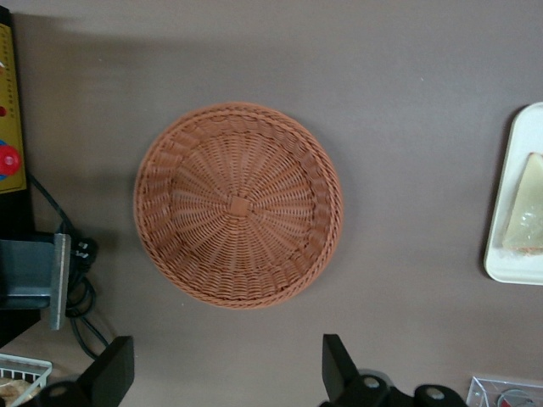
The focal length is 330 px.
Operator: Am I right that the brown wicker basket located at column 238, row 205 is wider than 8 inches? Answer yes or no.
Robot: Yes.
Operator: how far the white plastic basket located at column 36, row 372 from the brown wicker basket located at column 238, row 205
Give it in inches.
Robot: 18.5
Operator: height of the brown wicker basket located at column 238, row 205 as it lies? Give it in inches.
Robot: 2.2
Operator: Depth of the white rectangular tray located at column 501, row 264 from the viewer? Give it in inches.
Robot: 19.8
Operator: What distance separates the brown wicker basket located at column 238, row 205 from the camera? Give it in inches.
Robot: 19.5
